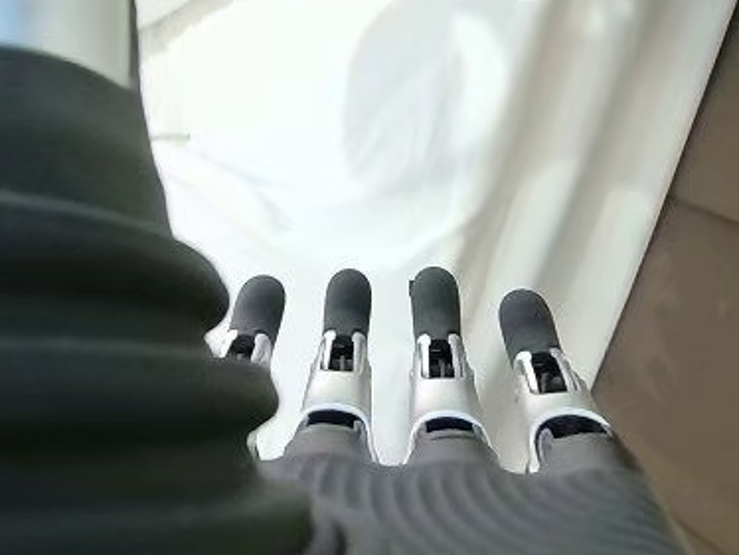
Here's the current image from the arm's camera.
Let me know the depth of the sheet at pixel 411,83. Use centimetres. A rough figure will do. The z-distance from the camera to the sheet at pixel 411,83 is 40 cm.
Report the depth value at the surface at 299,243. Use centimetres. A rough figure will do. The surface at 299,243 sits 50 cm from the camera.
Out of the surface at 562,372 and the surface at 354,160, which is closer in? Between the surface at 562,372 and the surface at 354,160, the one that comes first in depth is the surface at 562,372.
Find the distance between the surface at 261,153 and the camera. Use centimetres. A rough figure will do. The range from the camera to the surface at 261,153 is 54 cm.
For the log: distance between the sheet at pixel 411,83 and the surface at 354,160 (centimetres)? A rough figure will do. The distance separating the sheet at pixel 411,83 and the surface at 354,160 is roughly 7 cm.
